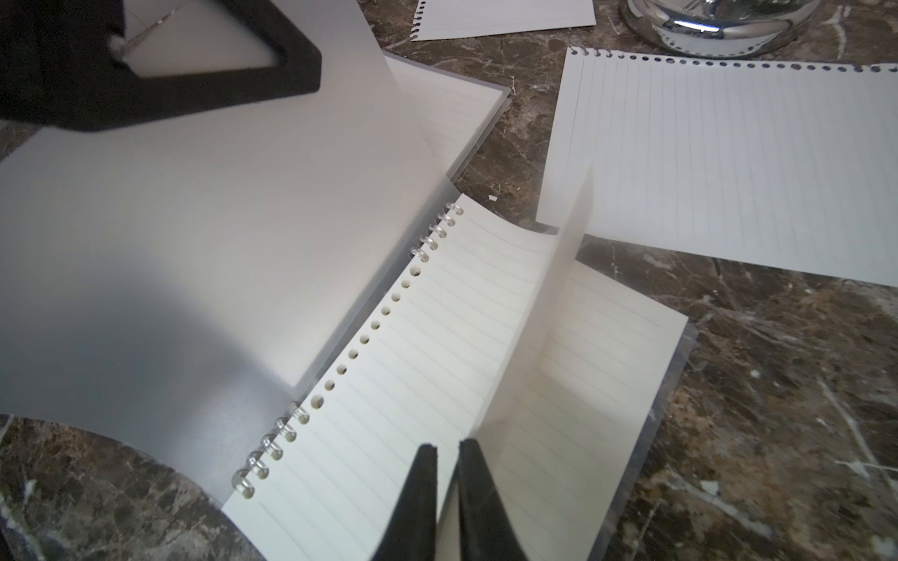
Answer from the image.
If the photo were mistakenly rotated 180 degrees and then flipped top-to-bottom, which side of centre would the lined notebook at pixel (743,158) be on, left or right? left
Sweeping the lined notebook at pixel (743,158) closer to the lined page at pixel (453,102): fingers go on which side of the lined notebook at pixel (743,158), right or left, in the camera view? right
